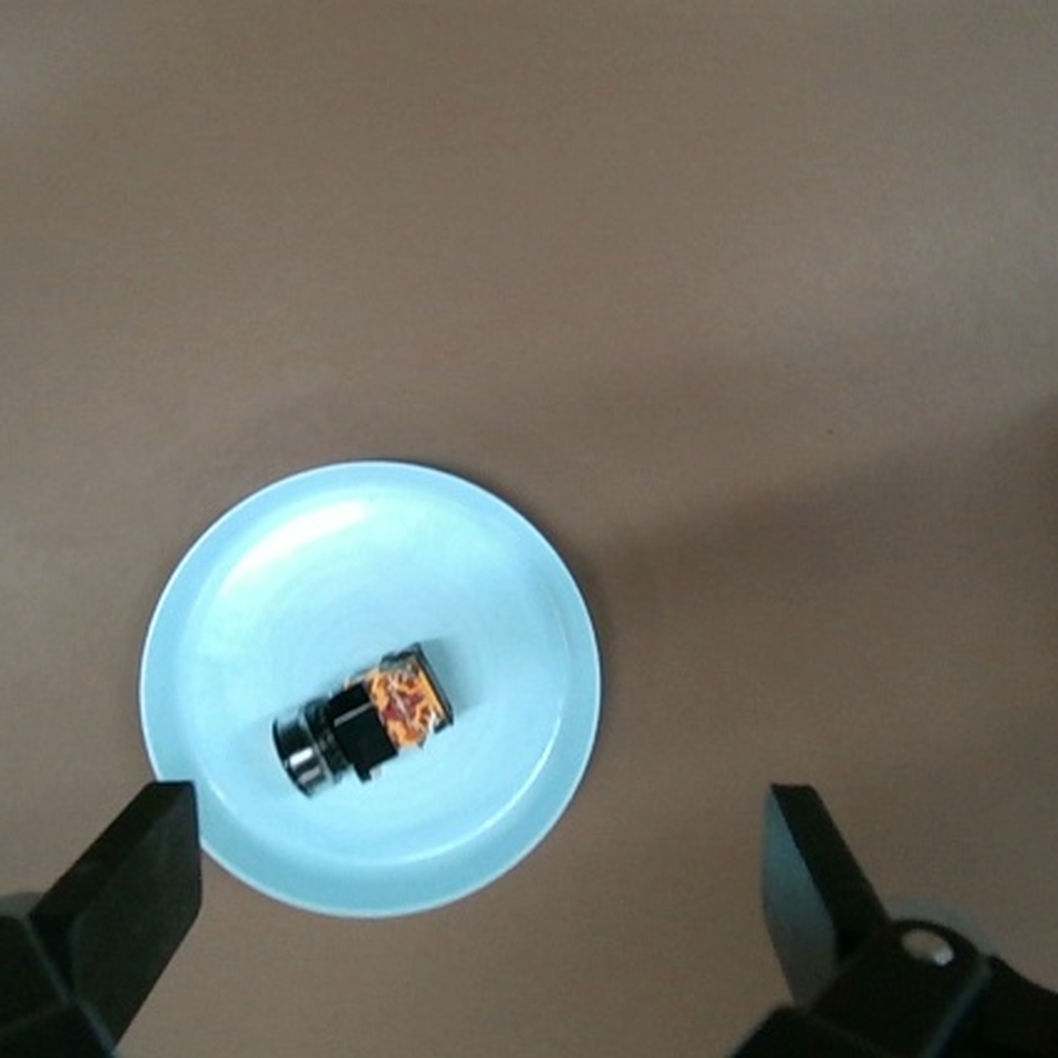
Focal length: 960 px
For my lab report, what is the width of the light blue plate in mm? 185mm or so.
